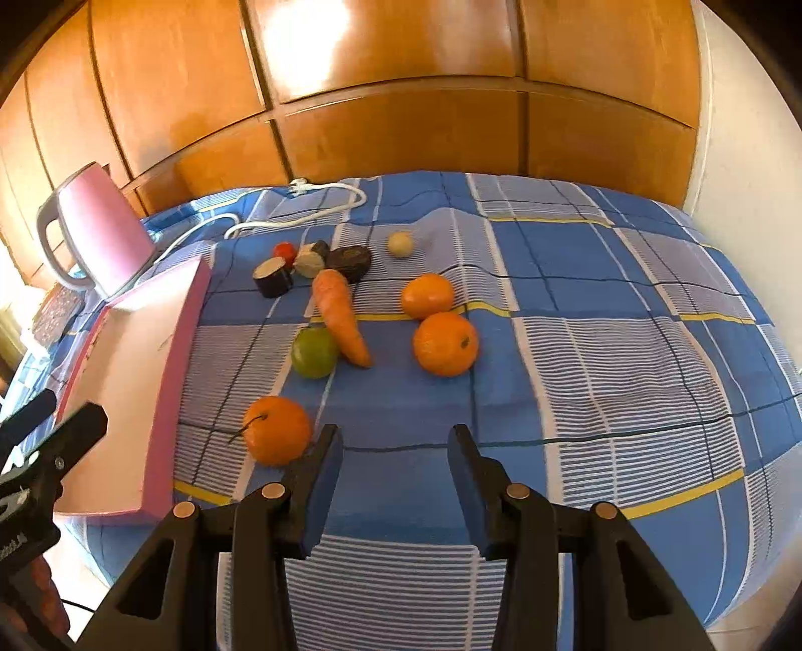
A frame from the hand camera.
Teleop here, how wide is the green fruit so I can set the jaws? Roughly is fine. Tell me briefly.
Somewhere near 31 mm.
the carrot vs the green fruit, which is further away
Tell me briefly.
The carrot, I'd say.
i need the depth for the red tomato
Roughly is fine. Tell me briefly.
293 mm or so.
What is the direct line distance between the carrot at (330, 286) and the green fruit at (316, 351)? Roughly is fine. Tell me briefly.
64 mm or so.
